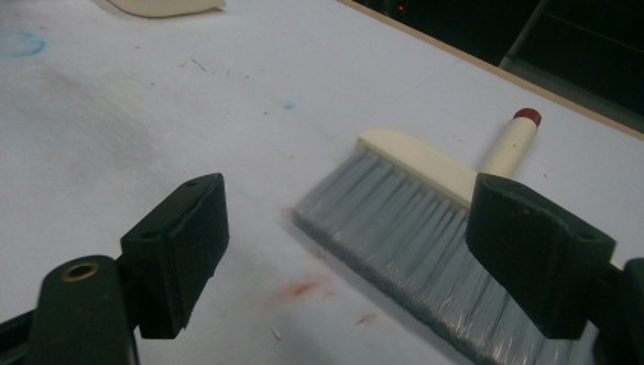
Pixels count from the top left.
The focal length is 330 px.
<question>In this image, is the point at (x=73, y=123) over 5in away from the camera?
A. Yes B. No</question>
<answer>A</answer>
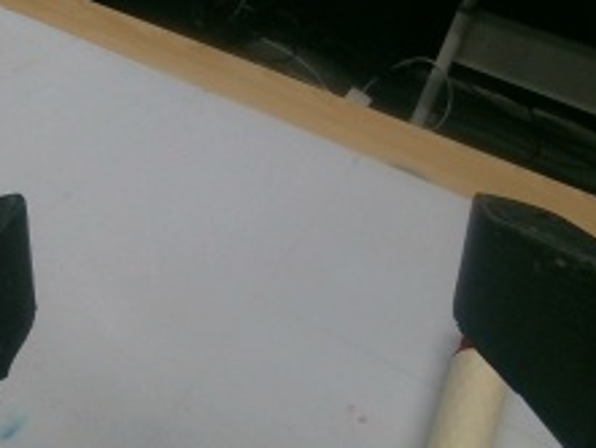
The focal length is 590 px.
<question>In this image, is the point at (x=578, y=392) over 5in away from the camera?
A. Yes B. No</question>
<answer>B</answer>
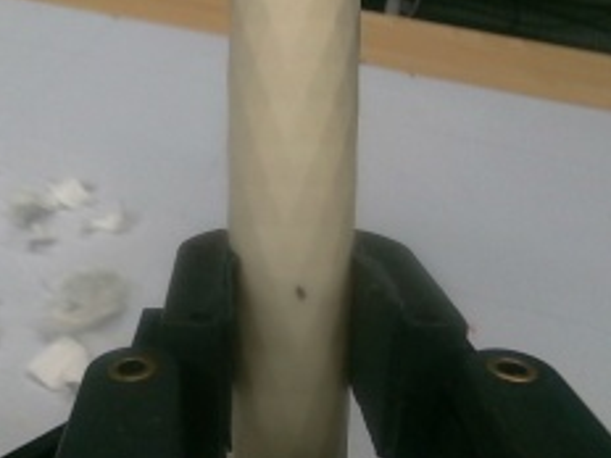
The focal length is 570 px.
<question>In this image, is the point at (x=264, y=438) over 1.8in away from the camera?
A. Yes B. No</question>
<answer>A</answer>
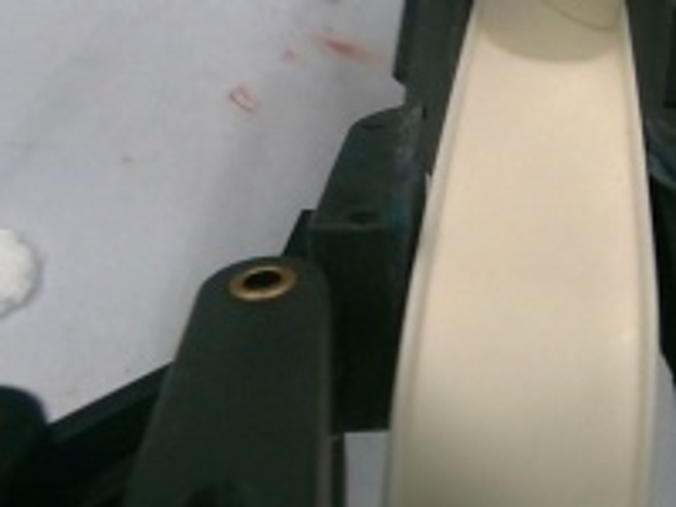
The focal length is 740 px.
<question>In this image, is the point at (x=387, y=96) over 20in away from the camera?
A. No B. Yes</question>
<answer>A</answer>
